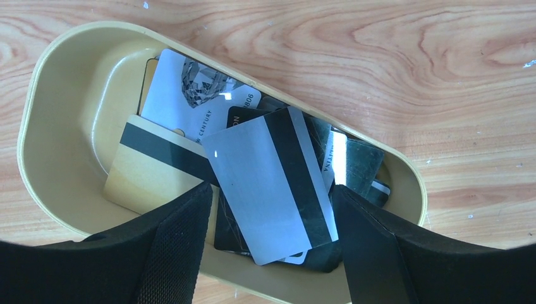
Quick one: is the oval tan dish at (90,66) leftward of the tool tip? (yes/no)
Yes.

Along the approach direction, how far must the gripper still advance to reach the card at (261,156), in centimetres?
About 1.0 centimetres.

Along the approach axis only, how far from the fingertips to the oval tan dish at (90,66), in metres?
About 0.042 metres.

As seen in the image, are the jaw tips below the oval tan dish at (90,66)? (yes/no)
Yes.

